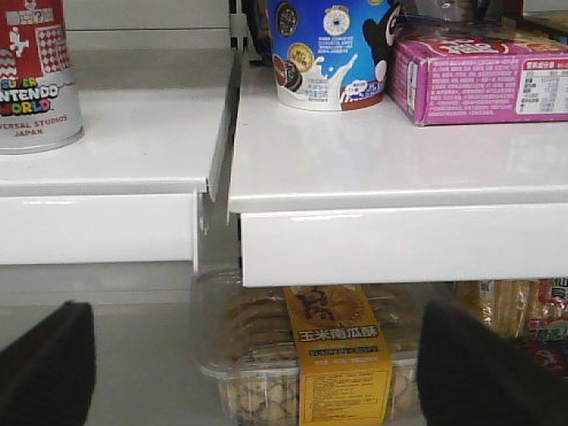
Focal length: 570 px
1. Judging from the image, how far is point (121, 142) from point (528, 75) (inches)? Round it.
about 8 inches
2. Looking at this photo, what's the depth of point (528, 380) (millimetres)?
about 88 millimetres
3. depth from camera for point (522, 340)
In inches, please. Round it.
about 23 inches
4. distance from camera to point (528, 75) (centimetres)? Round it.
about 29 centimetres
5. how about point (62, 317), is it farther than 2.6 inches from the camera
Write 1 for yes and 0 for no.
1
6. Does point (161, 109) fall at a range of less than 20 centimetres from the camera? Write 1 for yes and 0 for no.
0
